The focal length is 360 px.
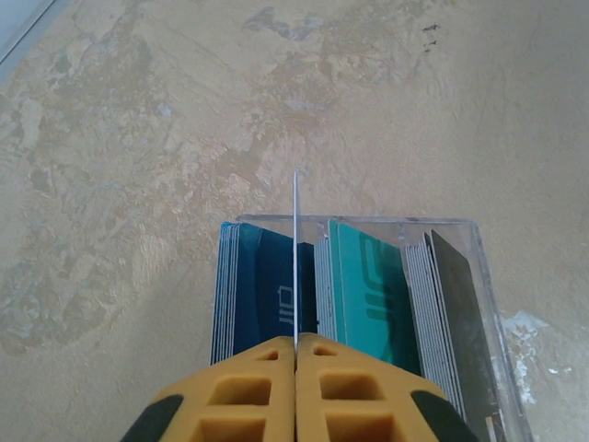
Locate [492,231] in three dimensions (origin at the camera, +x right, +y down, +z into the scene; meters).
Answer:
(0.111, 0.007, 0.196)

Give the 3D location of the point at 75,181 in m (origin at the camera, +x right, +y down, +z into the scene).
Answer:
(-0.147, -0.025, 0.243)

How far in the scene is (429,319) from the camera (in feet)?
0.423

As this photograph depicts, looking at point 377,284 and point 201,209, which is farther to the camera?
point 201,209

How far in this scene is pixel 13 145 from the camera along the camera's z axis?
264 mm

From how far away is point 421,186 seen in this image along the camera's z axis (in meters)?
0.213

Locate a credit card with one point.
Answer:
(294, 230)

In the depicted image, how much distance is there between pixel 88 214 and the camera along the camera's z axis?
0.755ft

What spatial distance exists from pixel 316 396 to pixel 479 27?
0.981 feet

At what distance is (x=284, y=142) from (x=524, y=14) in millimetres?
207

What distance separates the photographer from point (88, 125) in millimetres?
264

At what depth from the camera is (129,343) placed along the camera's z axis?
0.191m

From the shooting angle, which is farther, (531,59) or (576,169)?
(531,59)

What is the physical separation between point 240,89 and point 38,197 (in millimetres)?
158

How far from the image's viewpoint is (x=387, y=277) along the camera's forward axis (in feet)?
0.494

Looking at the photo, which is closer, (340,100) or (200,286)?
(200,286)

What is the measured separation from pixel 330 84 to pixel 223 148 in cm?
9.0

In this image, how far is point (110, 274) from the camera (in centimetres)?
21.0
